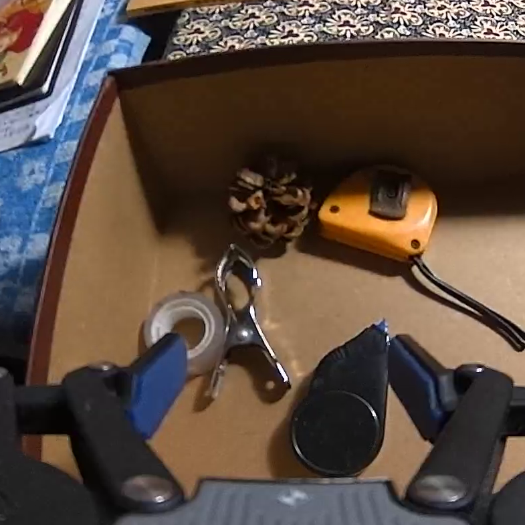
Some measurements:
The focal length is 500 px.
What horizontal direction, left or right, takes the yellow booklet @ (22, 27) to the pine cone @ (271, 204) in this picture?
Right.
Thinking about the pine cone @ (271, 204), would the yellow booklet @ (22, 27) need to go farther away from the camera or closer to the camera to end up in the same spot?
Closer.
Would a finger opening of 60 mm be wide enough for the pine cone @ (271, 204)? Return a boolean.
True
For reaching the pine cone @ (271, 204), does the yellow booklet @ (22, 27) go up or down in the picture?
Down.
